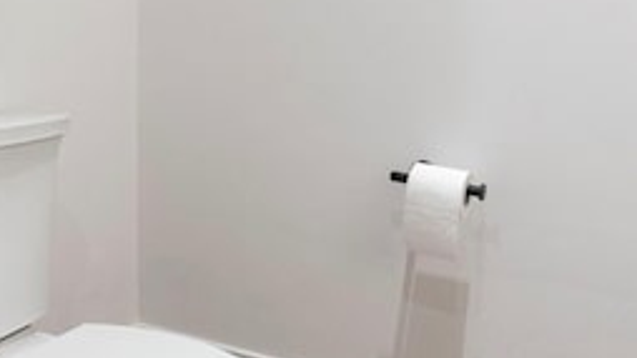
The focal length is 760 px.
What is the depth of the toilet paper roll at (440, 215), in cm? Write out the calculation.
Edges: (435, 164), (435, 257)
True size ≈ 16.7 cm
Size in pixels = 257 - 164 = 93 px
Depth = focal length · true size / size in pixels = 760 · 16.7 / 93 = 136.5 cm
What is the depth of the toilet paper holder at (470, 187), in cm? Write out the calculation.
Edges: (389, 171), (487, 198)
True size ≈ 18.5 cm
Size in pixels = √((487 - 389)² + (198 - 171)²) = 102 px
Depth = focal length · true size / size in pixels = 760 · 18.5 / 102 = 137.8 cm
